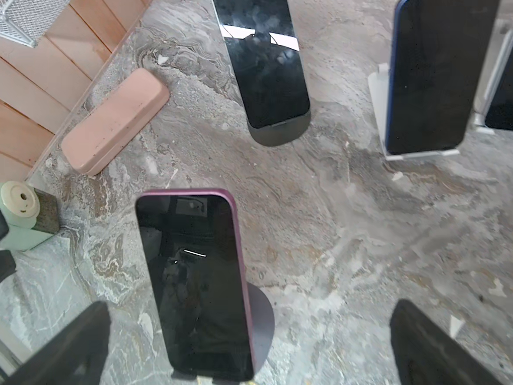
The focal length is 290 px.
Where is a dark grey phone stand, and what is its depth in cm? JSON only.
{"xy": [290, 132], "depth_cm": 36.6}
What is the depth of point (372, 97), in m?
0.349
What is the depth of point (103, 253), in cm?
36.7
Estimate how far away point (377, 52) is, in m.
0.381
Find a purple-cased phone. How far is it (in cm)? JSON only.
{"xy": [195, 192], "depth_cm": 18.6}
